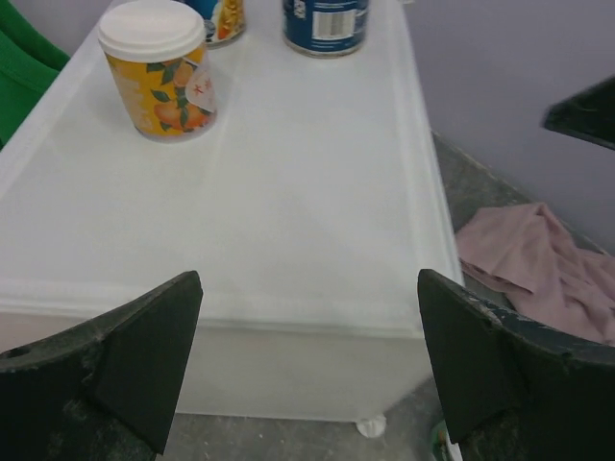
Measured sideways from the fingers, the position of the small can near 227,17 is 2.9 in left.
In the pointing direction, the distance still to close between the jaws and the small can near 227,17 is 11.3 in.
